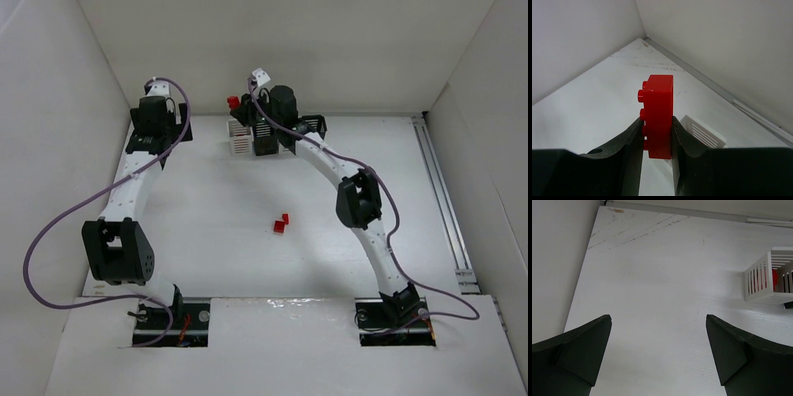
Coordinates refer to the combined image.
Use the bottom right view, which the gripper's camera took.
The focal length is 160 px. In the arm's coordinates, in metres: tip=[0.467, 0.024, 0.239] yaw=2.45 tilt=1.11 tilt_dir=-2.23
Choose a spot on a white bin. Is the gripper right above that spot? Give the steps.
White bin: at (770, 277)
Where the gripper would land: (667, 328)
Error right in the image: about 0.176 m
Error up in the image: about 0.076 m
Image right, in the arm's axes = (cos(yaw), sin(yaw)) = (cos(2.45), sin(2.45)) = (-0.770, 0.638)
Image up, in the arm's axes = (-sin(yaw), cos(yaw)) = (-0.638, -0.770)
Move = error right * image right + error up * image up = 0.176 * (-0.770, 0.638) + 0.076 * (-0.638, -0.770) = (-0.184, 0.054) m
Goal = tip + move = (0.467, 0.024) + (-0.184, 0.054) = (0.283, 0.078) m
Distance to move = sqrt((-0.184)^2 + 0.054^2) = 0.192 m
Lined up (within 0.02 m)? 0.192 >= 0.02, so no
